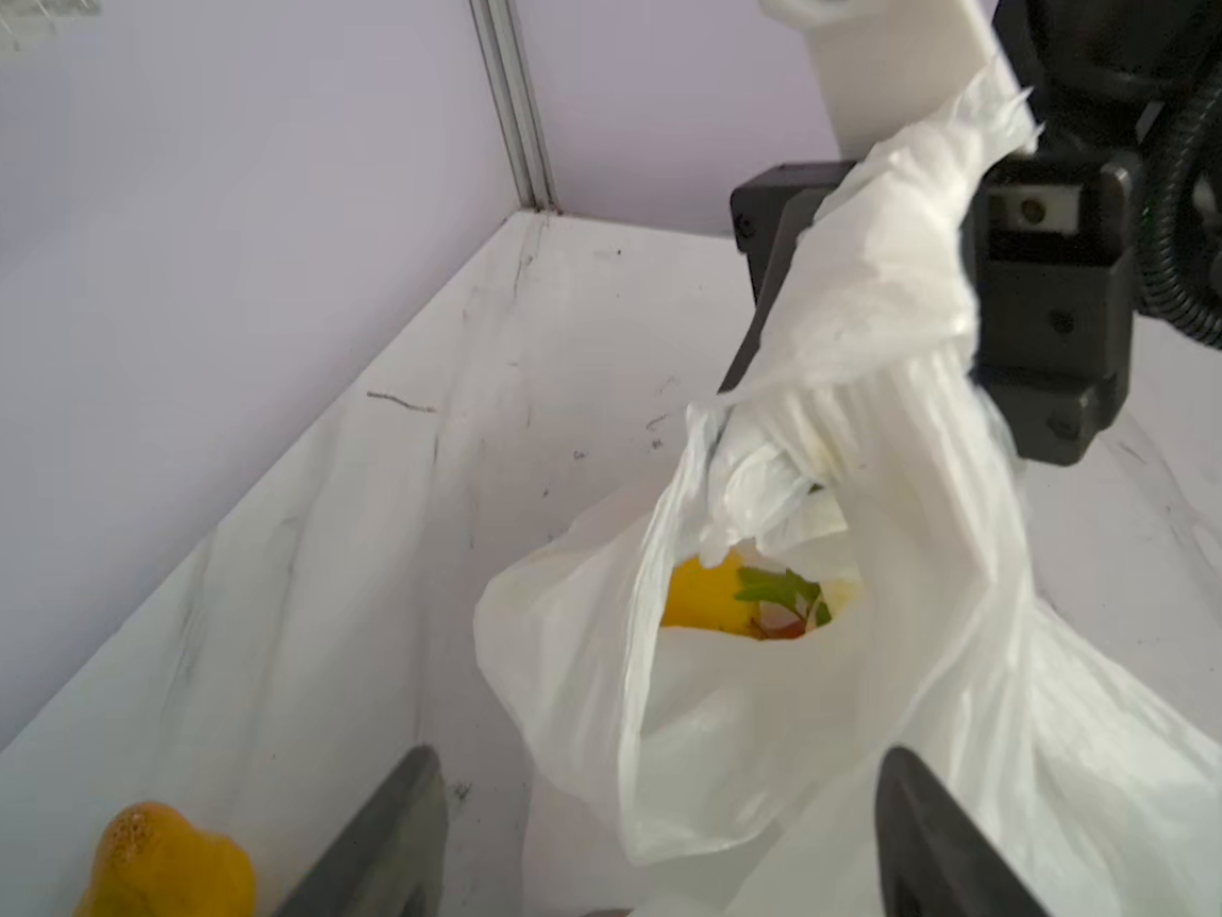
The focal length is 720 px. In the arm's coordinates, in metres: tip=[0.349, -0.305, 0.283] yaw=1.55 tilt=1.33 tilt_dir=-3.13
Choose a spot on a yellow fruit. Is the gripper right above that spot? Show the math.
Yellow fruit: pixel (163, 916)
Going straight down, the gripper lands: below the picture
Error right in the picture: about -0.225 m
Error up in the picture: about 0.050 m
Picture right, in the arm's axes = (cos(yaw), sin(yaw)) = (cos(1.55), sin(1.55)) = (0.021, 1.000)
Picture up, in the arm's axes = (-sin(yaw), cos(yaw)) = (-1.000, 0.021)
Move = error right * picture right + error up * picture up = -0.225 * (0.021, 1.000) + 0.050 * (-1.000, 0.021) = (-0.055, -0.224) m
Goal = tip + move = (0.349, -0.305) + (-0.055, -0.224) = (0.294, -0.529) m
Distance to move = sqrt((-0.055)^2 + (-0.224)^2) = 0.231 m
Lined up (within 0.02 m)? 0.231 >= 0.02, so no
